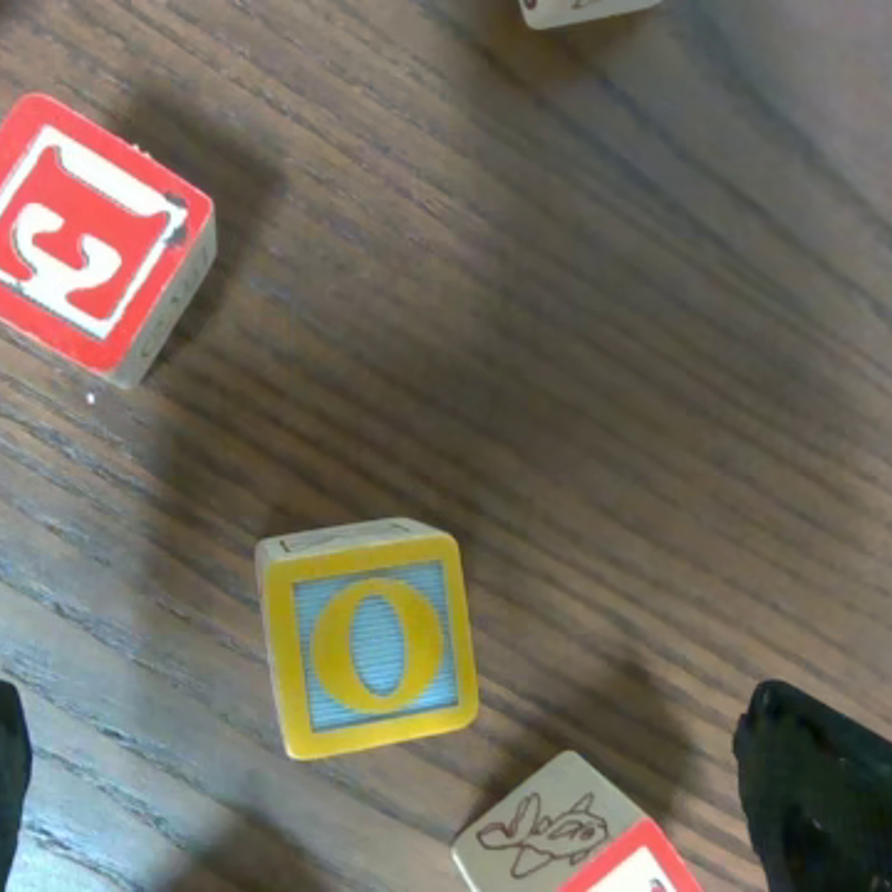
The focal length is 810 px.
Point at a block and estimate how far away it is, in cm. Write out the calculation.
Position in the image: (68, 246)
Edge pixels: (22, 330), (132, 147)
Apparent size = √((132 - 22)² + (330 - 147)²) = 214 px
Physical size ≈ 3.0 cm
Distance from the camera = focal length · physical size / apparent size = 810 · 3.0 / 214 = 11.4 cm
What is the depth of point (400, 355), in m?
0.150
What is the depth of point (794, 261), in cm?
16.5
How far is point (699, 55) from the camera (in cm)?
16.2
